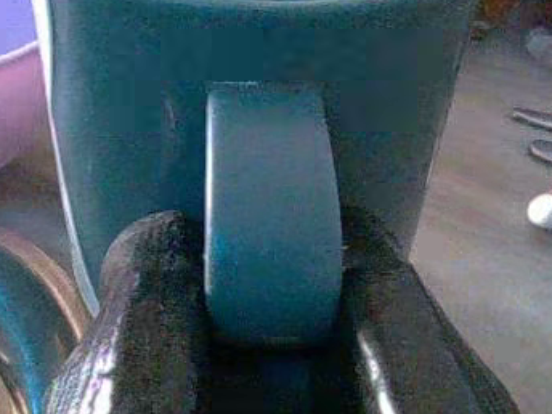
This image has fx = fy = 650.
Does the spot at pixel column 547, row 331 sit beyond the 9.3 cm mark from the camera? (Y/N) Y
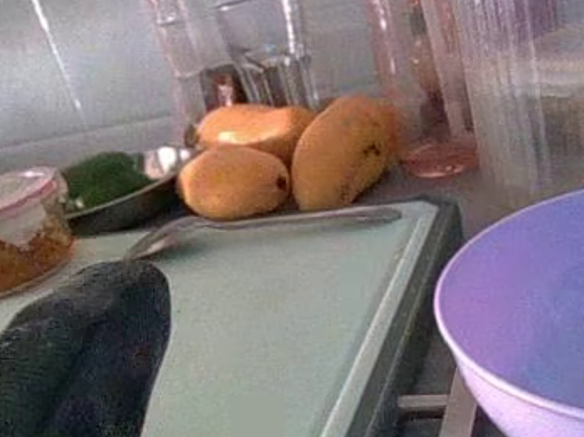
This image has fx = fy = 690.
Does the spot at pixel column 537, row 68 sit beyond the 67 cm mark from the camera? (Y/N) N
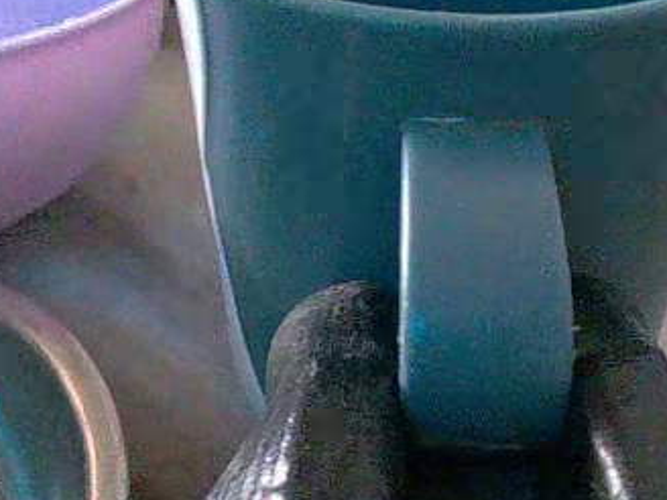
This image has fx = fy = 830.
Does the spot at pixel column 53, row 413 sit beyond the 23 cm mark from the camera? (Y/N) N
